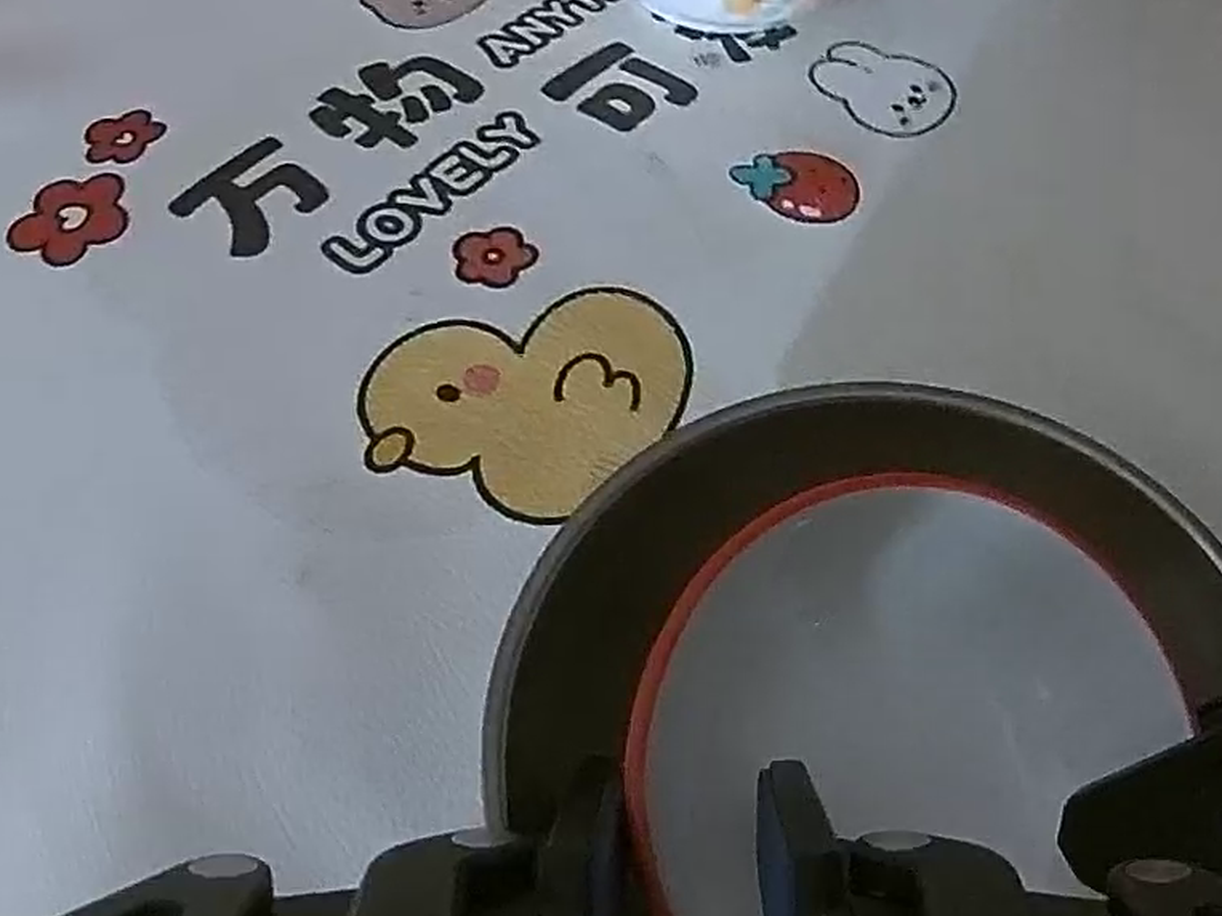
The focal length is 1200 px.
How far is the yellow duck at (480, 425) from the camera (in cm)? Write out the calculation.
Actual size ≈ 7.0 cm
Edges: (365, 451), (690, 379)
Apparent size = √((690 - 365)² + (451 - 379)²) = 333 px
Depth = focal length · actual size / apparent size = 1200 · 7.0 / 333 = 25.2 cm
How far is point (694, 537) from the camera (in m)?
0.16
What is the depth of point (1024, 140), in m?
0.32
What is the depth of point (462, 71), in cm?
30.5
